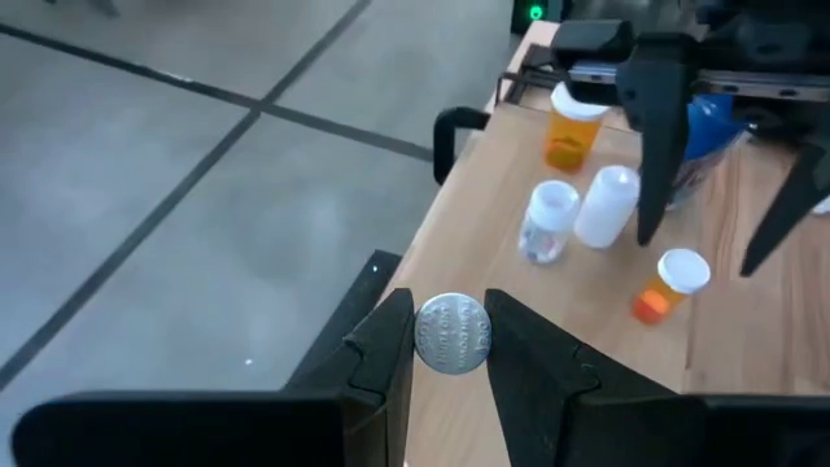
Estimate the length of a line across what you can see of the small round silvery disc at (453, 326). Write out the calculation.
Real size ~ 1.8 cm
Edge pixels: (453, 293), (453, 374)
Size in the image = 374 - 293 = 81 px
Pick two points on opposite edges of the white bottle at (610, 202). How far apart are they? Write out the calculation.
Real size ~ 6.6 cm
Edge pixels: (591, 247), (625, 167)
Size in the image = sqrt((625 - 591)**2 + (247 - 167)**2) = 87 px
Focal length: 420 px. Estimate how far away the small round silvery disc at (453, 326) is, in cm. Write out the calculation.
Distance = focal length * real size / size in the image = 420 * 1.8 / 81 = 9.3 cm
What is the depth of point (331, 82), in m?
2.138
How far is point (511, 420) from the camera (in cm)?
8.6
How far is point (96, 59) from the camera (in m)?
2.400
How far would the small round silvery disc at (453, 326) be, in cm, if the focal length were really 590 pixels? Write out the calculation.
Distance = focal length * real size / size in the image = 590 * 1.8 / 81 = 13.1 cm
